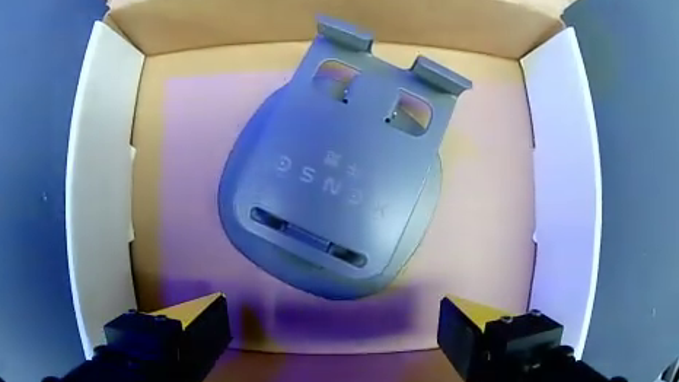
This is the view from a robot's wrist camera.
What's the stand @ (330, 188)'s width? 7.9 centimetres wide.
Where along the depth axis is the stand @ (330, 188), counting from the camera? Depth: 9.8 centimetres.
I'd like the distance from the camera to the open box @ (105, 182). The depth is 10.5 centimetres.
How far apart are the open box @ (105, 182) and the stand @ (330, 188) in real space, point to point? Looks like 9.7 centimetres.
